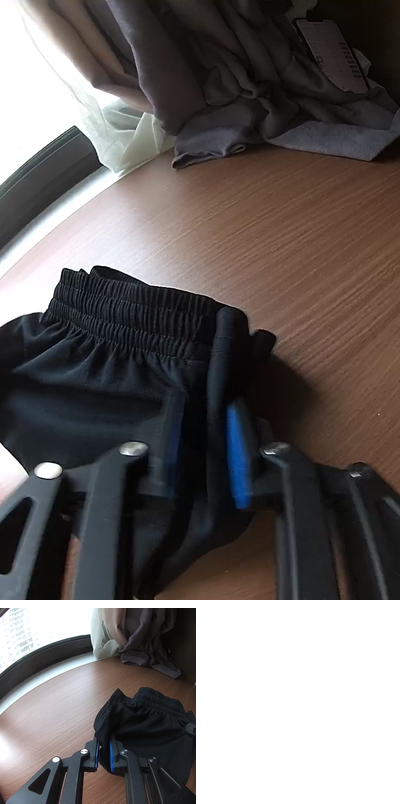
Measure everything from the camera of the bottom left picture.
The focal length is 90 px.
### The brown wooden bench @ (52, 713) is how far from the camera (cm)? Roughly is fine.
20 cm

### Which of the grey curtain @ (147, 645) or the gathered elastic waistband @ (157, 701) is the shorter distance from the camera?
The gathered elastic waistband

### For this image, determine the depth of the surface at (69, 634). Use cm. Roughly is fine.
32 cm

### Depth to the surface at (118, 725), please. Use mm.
116 mm

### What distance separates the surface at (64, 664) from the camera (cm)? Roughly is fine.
36 cm

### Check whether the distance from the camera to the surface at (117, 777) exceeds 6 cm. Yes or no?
Yes

